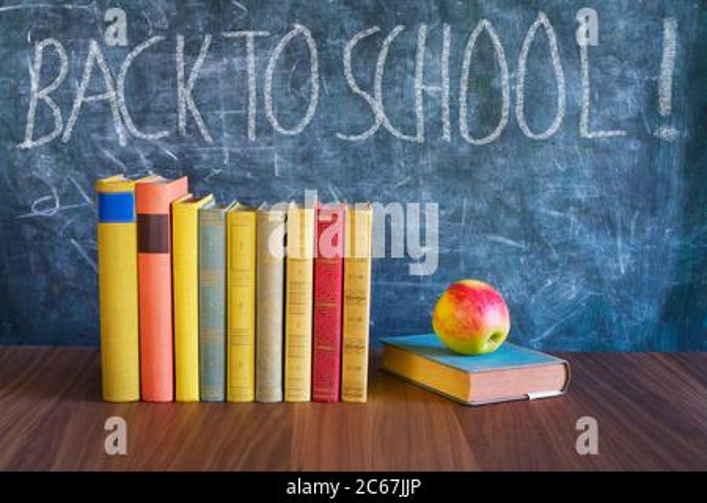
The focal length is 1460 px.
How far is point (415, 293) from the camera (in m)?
1.624
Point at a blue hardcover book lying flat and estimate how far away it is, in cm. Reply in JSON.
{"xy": [475, 370], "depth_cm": 135.5}
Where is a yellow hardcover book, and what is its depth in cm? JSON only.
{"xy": [118, 290], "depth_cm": 135.7}
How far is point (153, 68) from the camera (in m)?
1.569
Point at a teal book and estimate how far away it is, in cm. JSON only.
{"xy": [212, 304], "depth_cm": 137.2}
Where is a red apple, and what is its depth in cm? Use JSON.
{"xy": [472, 318], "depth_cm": 139.8}
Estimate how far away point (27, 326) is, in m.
1.623
